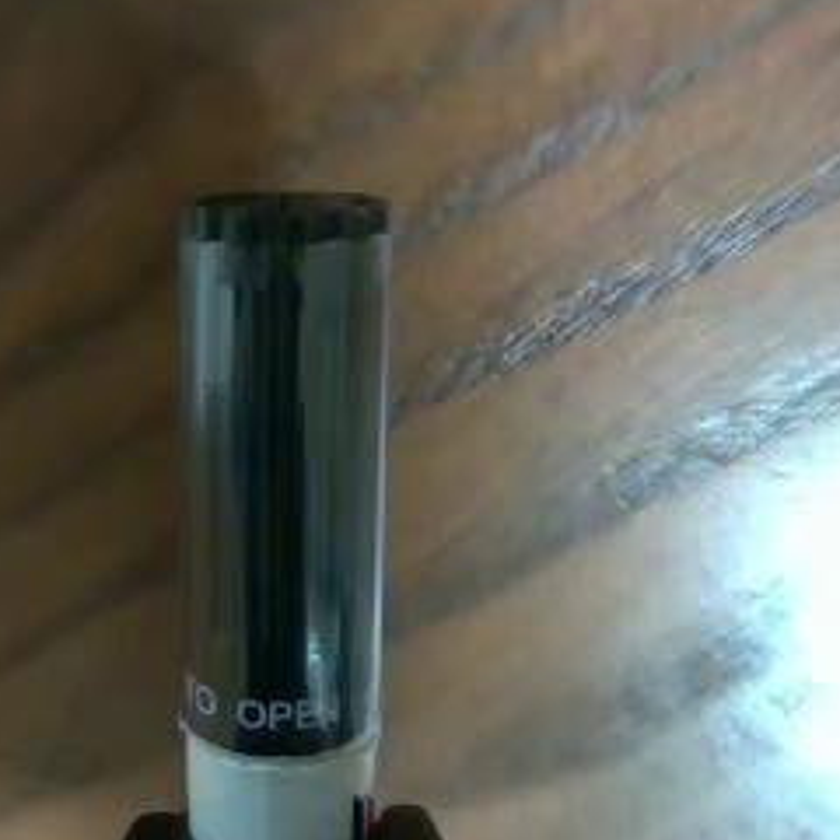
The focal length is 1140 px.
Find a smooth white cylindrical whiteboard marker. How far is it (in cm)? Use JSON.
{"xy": [288, 250], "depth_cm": 7.4}
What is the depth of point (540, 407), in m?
0.097
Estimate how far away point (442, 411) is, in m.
0.098
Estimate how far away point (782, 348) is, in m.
0.092
